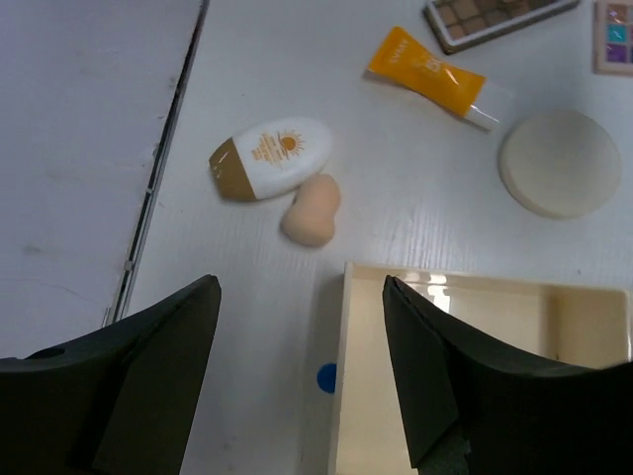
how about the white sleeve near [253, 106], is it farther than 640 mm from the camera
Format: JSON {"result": null}
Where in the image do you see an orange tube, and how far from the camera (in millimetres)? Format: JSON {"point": [430, 76], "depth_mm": 303}
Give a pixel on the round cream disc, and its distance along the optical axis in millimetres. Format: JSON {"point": [559, 163], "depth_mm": 305}
